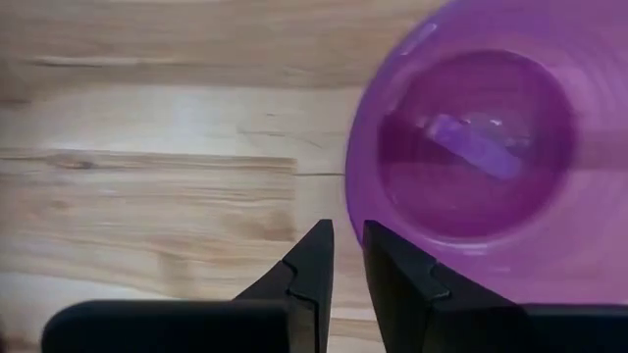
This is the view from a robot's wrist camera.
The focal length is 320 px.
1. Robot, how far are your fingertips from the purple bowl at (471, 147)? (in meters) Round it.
0.08m
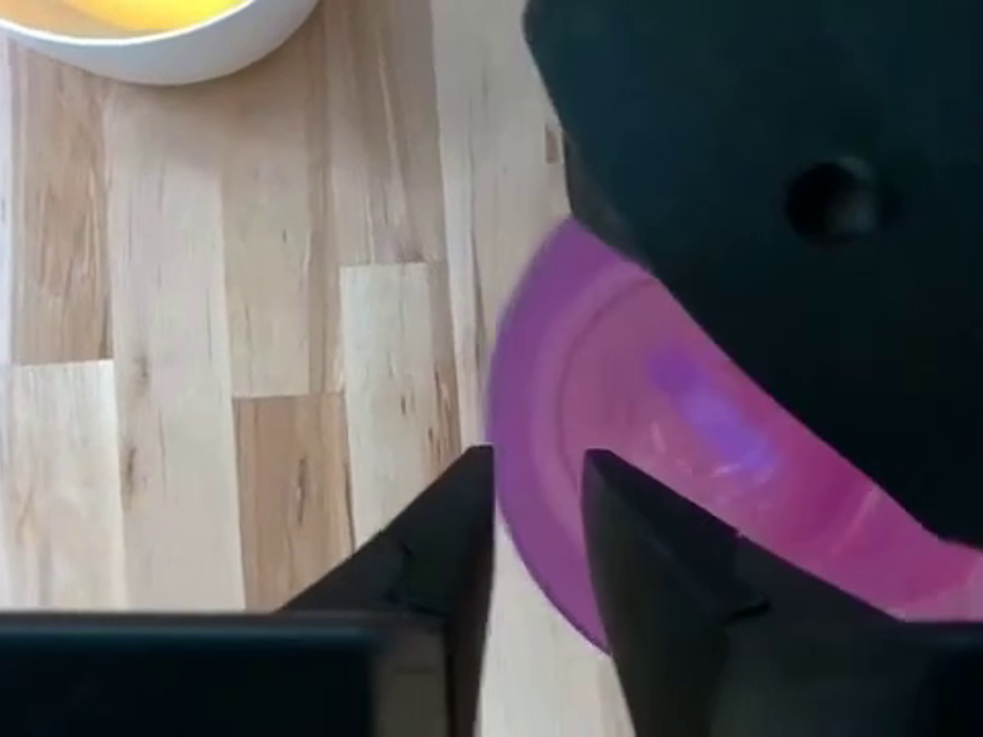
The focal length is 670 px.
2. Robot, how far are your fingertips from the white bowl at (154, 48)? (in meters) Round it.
0.20m
